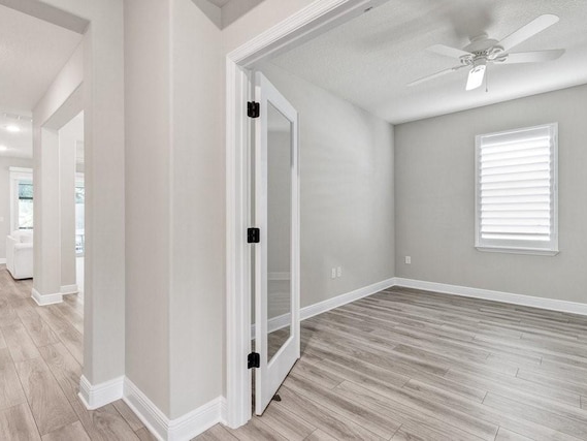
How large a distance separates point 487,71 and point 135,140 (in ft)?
11.5

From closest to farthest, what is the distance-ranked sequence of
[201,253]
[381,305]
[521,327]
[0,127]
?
[201,253], [521,327], [381,305], [0,127]

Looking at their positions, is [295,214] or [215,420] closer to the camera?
[215,420]

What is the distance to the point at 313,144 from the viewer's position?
3668 mm

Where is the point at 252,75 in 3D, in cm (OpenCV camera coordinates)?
(-24, -82, 180)

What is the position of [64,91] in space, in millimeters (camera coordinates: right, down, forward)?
(-2248, -1265, 3072)

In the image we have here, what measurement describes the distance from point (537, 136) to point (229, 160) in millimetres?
4140

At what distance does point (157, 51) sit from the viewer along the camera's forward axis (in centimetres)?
166

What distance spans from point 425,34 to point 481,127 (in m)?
2.33

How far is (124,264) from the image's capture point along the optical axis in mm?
1967

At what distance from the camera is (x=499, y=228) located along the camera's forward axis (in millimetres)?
4280

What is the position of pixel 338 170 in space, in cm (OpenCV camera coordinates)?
(57, -63, 408)

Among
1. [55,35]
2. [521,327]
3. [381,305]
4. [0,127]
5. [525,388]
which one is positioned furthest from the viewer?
[0,127]

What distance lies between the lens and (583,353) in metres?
2.70

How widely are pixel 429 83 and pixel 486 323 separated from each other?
2.70 m

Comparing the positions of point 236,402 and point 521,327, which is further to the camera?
point 521,327

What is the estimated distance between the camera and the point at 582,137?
374 centimetres

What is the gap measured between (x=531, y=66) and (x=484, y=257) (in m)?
2.37

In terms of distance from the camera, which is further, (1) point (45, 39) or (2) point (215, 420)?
(1) point (45, 39)

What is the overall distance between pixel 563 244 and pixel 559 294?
0.61 metres

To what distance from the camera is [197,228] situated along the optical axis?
1.67m

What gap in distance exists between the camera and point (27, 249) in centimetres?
538

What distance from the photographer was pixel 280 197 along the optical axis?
2184 mm
